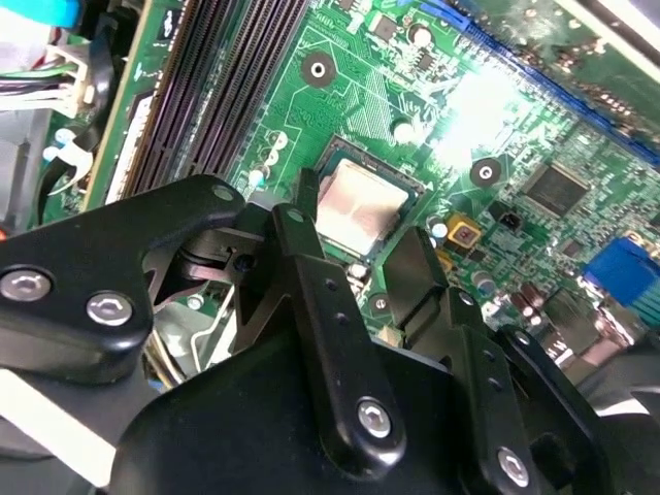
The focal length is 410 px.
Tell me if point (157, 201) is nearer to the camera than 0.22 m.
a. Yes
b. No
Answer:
a
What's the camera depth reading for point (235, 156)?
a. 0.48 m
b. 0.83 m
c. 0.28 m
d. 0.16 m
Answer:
d
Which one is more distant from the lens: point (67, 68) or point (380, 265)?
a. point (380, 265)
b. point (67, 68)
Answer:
a
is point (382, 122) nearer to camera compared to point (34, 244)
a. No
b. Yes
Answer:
a
